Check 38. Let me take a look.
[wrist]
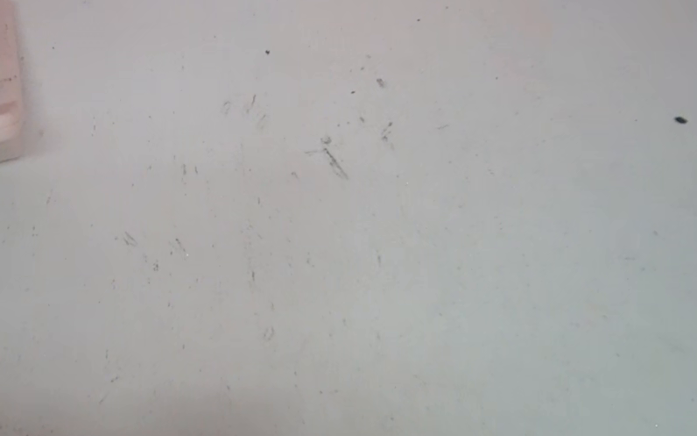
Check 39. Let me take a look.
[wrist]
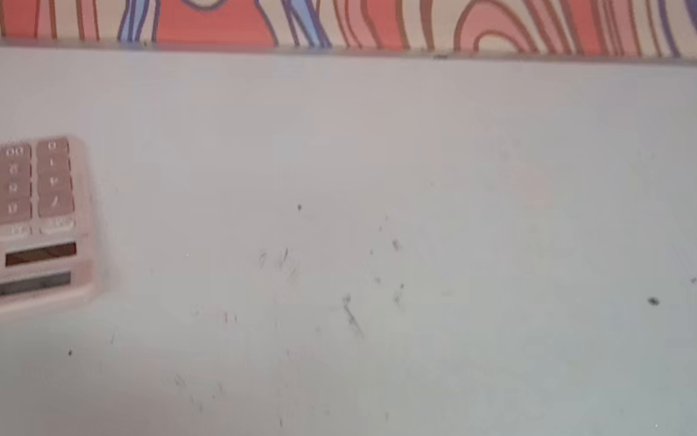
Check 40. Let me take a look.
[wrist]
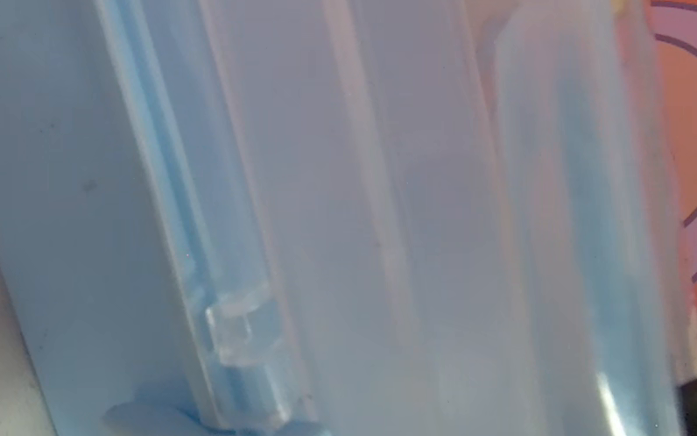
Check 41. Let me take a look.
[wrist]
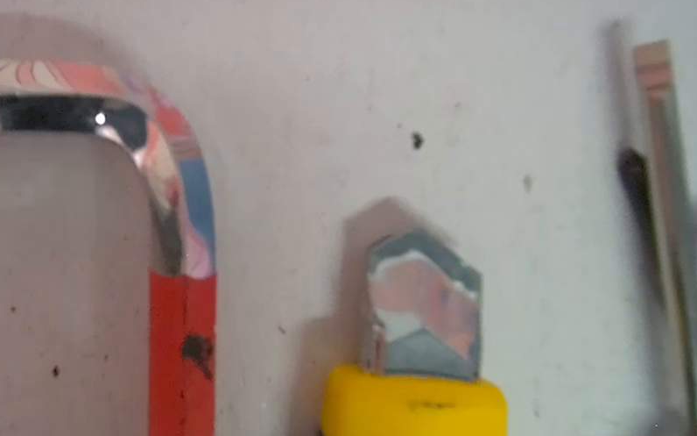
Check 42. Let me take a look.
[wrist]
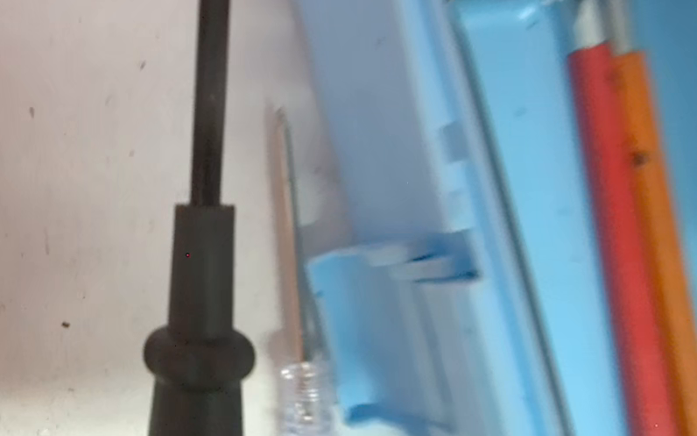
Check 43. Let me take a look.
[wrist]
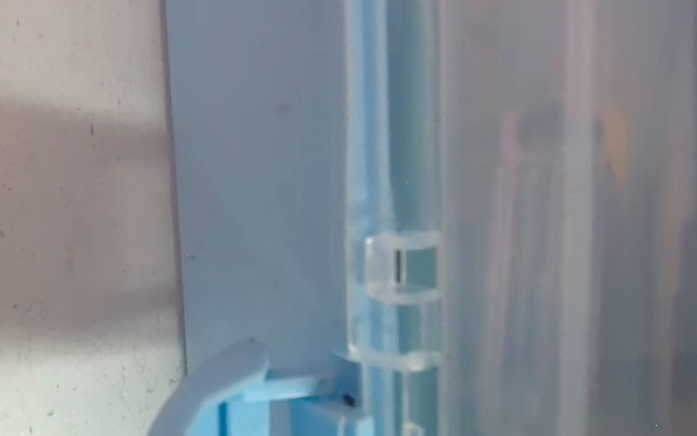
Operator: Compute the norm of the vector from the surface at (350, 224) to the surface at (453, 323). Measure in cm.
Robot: 2.2
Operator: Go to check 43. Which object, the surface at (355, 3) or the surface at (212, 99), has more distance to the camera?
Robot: surface at (212, 99)
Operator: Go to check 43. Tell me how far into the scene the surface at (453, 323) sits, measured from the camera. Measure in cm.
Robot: 10.6
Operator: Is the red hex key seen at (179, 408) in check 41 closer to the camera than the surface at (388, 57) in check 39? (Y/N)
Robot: Y
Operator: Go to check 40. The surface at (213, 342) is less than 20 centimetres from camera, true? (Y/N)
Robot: Y
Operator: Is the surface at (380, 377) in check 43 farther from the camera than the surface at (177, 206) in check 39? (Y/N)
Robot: N
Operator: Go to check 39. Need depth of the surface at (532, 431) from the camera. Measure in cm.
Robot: 27.2
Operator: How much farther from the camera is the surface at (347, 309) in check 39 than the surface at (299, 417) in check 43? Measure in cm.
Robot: 17.7
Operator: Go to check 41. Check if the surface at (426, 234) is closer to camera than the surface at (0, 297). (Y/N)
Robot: N
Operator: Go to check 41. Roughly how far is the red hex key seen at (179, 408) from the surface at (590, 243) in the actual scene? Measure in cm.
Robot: 7.9
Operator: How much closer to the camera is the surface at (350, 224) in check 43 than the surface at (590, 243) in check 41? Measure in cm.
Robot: 2.0
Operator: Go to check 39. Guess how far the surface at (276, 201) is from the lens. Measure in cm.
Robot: 33.3
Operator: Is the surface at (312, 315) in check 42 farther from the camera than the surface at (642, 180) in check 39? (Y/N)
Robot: N
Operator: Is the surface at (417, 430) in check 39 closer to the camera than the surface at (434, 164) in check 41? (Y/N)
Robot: N
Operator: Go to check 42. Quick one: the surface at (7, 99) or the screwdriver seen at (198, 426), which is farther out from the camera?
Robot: surface at (7, 99)
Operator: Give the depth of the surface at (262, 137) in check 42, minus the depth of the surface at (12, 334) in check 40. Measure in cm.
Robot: 5.3
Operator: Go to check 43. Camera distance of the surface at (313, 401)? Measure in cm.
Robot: 11.5
